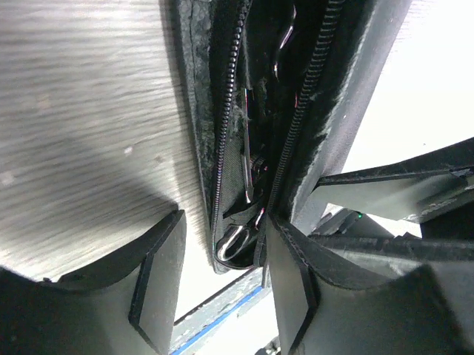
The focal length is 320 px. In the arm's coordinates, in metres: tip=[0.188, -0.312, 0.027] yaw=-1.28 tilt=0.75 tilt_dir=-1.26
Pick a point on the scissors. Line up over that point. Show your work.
Scissors: pixel (232, 244)
Where the gripper would land: (218, 213)
Gap right in the picture ≈ 0.007 m
Gap up in the picture ≈ -0.036 m
Picture right, in the arm's axes = (cos(yaw), sin(yaw)) = (cos(-1.28), sin(-1.28)) = (0.287, -0.958)
Picture up, in the arm's axes = (-sin(yaw), cos(yaw)) = (0.958, 0.287)
Move = gap right * picture right + gap up * picture up = 0.007 * (0.287, -0.958) + (-0.036) * (0.958, 0.287) = (-0.032, -0.017) m
Target = tip + move = (0.188, -0.312) + (-0.032, -0.017) = (0.156, -0.329) m
Distance to move = sqrt((-0.032)^2 + (-0.017)^2) = 0.036 m
Lined up before the move (within 0.02 m)? 0.036 >= 0.02, so no
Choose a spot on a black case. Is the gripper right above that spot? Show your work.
Black case: pixel (353, 89)
Where the gripper would land: (218, 213)
Gap right in the picture ≈ 0.045 m
Gap up in the picture ≈ 0.060 m
Picture right, in the arm's axes = (cos(yaw), sin(yaw)) = (cos(-1.28), sin(-1.28)) = (0.287, -0.958)
Picture up, in the arm's axes = (-sin(yaw), cos(yaw)) = (0.958, 0.287)
Move = gap right * picture right + gap up * picture up = 0.045 * (0.287, -0.958) + 0.060 * (0.958, 0.287) = (0.070, -0.026) m
Target = tip + move = (0.188, -0.312) + (0.070, -0.026) = (0.258, -0.338) m
Distance to move = sqrt(0.070^2 + (-0.026)^2) = 0.075 m
Lined up (within 0.02 m)? 0.075 >= 0.02, so no
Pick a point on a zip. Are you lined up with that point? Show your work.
Zip: pixel (221, 118)
Where the gripper would land: (218, 213)
Gap right in the picture ≈ 0.002 m
Gap up in the picture ≈ 0.054 m
Picture right, in the arm's axes = (cos(yaw), sin(yaw)) = (cos(-1.28), sin(-1.28)) = (0.287, -0.958)
Picture up, in the arm's axes = (-sin(yaw), cos(yaw)) = (0.958, 0.287)
Move = gap right * picture right + gap up * picture up = 0.002 * (0.287, -0.958) + 0.054 * (0.958, 0.287) = (0.052, 0.014) m
Target = tip + move = (0.188, -0.312) + (0.052, 0.014) = (0.240, -0.298) m
Distance to move = sqrt(0.052^2 + 0.014^2) = 0.054 m
Lined up (within 0.02 m)? 0.054 >= 0.02, so no
